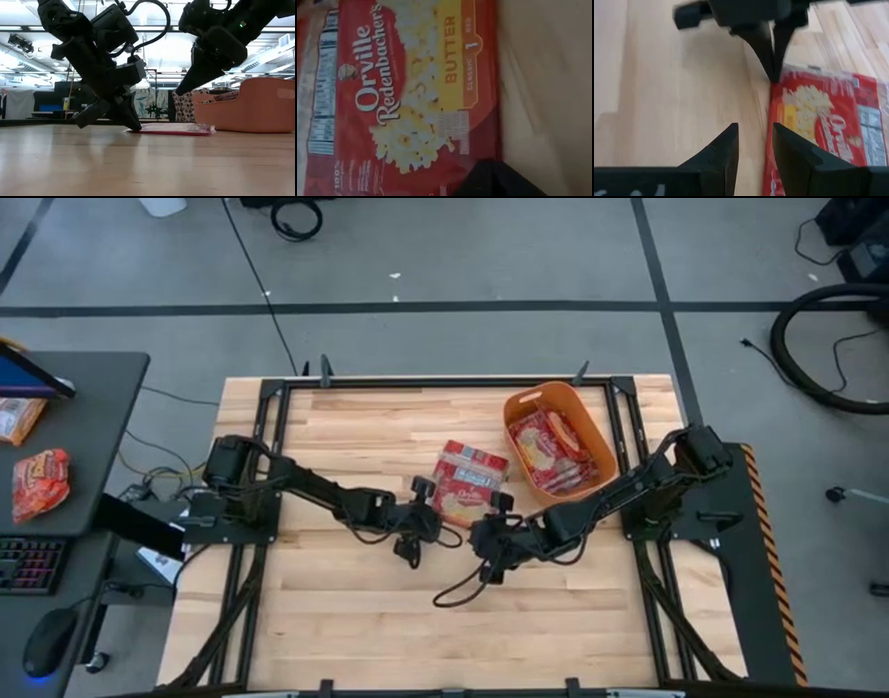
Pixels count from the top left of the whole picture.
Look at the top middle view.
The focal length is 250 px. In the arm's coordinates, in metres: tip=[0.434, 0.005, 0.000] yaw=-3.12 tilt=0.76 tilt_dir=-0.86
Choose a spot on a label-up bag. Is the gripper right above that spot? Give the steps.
Label-up bag: at (481, 145)
Going straight down, the gripper lands at: (499, 172)
Error right in the image ≈ -0.006 m
Error up in the image ≈ 0.012 m
Image right, in the arm's axes = (cos(yaw), sin(yaw)) = (cos(-3.12), sin(-3.12)) = (-1.000, -0.022)
Image up, in the arm's axes = (-sin(yaw), cos(yaw)) = (0.022, -1.000)
Move = error right × image right + error up × image up = -0.006 × (-1.000, -0.022) + 0.012 × (0.022, -1.000) = (0.006, -0.012) m
Target = tip + move = (0.434, 0.005) + (0.006, -0.012) = (0.440, -0.007) m
Length of the move = √(0.006² + (-0.012)²) = 0.013 m
Lined up (within 0.02 m)? 0.013 < 0.02, so yes
